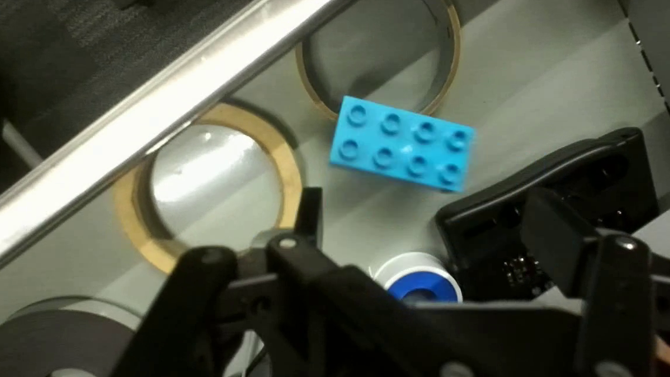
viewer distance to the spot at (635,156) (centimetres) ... 23
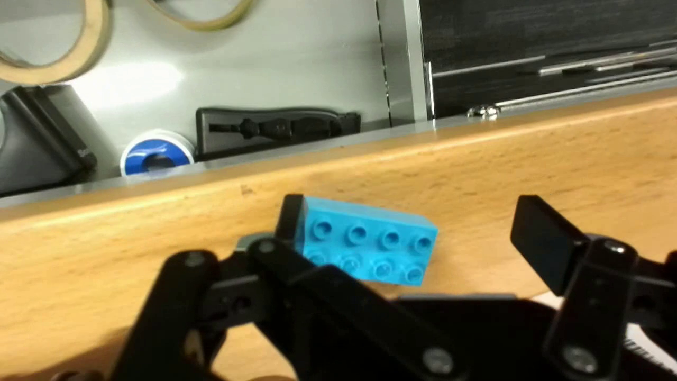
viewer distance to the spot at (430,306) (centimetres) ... 9
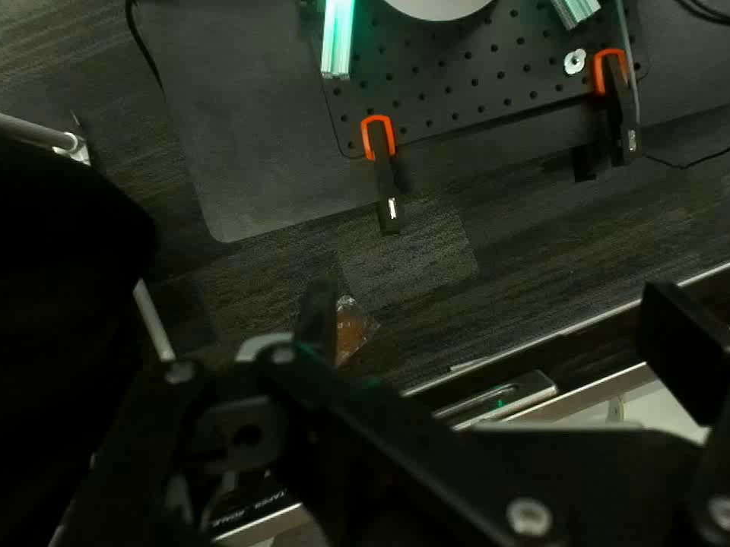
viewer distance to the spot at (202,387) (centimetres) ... 10
